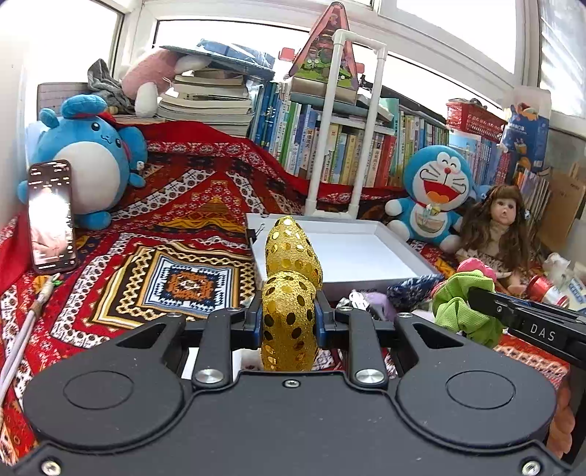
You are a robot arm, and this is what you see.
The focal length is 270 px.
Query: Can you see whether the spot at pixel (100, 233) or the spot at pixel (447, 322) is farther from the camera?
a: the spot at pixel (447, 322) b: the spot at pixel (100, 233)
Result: b
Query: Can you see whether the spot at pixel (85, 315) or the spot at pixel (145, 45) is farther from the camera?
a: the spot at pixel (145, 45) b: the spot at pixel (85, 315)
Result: a
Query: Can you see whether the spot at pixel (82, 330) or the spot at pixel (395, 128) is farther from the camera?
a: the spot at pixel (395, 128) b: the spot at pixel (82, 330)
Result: a
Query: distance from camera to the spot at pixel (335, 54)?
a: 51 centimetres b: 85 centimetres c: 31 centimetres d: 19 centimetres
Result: a
